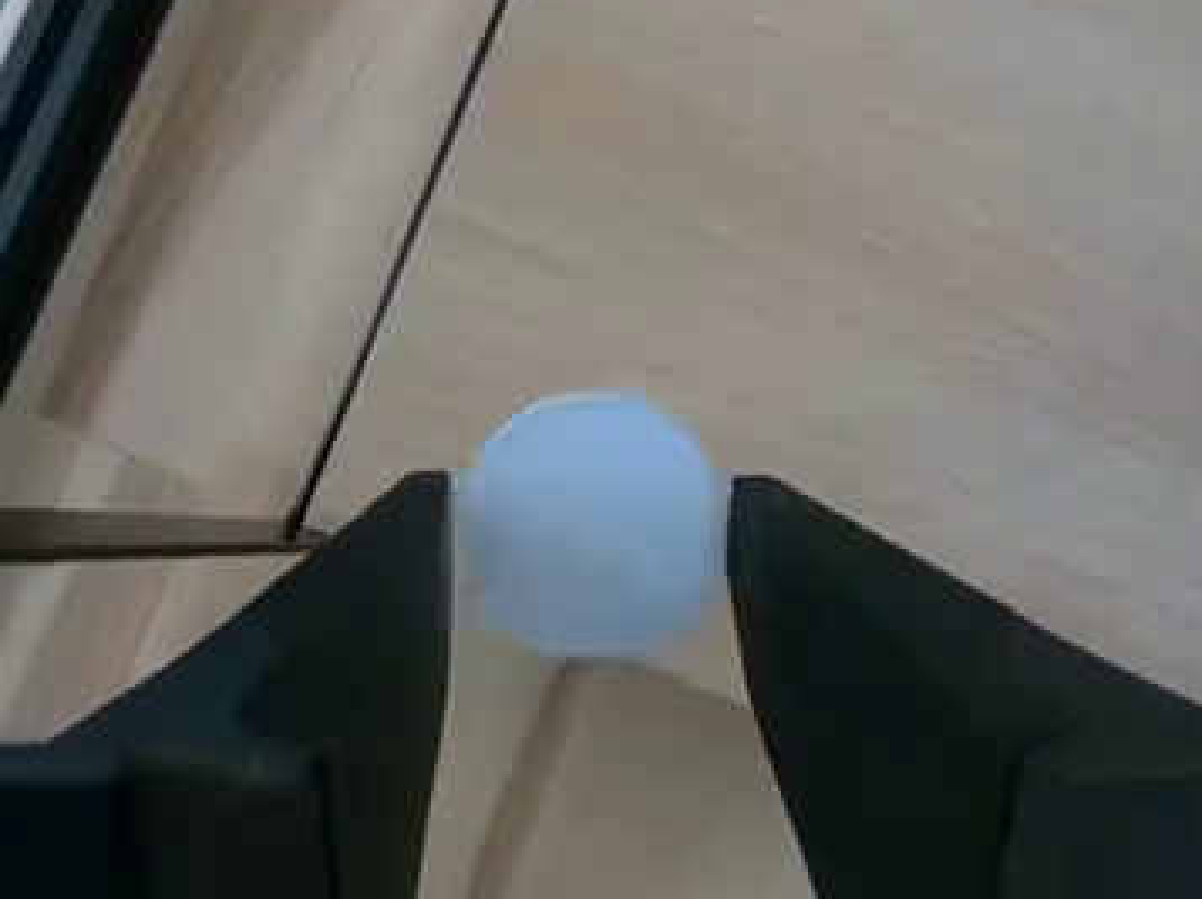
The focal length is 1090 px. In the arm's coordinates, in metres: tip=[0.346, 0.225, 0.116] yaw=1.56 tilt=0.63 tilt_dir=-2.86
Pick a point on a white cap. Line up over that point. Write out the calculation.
White cap: pixel (587, 523)
Going straight down, the gripper lands at: (595, 520)
Offset right in the image ≈ 0.000 m
Offset up in the image ≈ 0.000 m
Image right, in the arm's axes = (cos(yaw), sin(yaw)) = (cos(1.56), sin(1.56)) = (0.011, 1.000)
Image up, in the arm's axes = (-sin(yaw), cos(yaw)) = (-1.000, 0.011)
Move = offset right * image right + offset up * image up = 0.000 * (0.011, 1.000) + 0.000 * (-1.000, 0.011) = (0.000, 0.000) m
Target = tip + move = (0.346, 0.225) + (0.000, 0.000) = (0.346, 0.225) m
Distance to move = sqrt(0.000^2 + 0.000^2) = 0.000 m
Lined up before the move (within 0.02 m)? 0.000 < 0.02, so yes
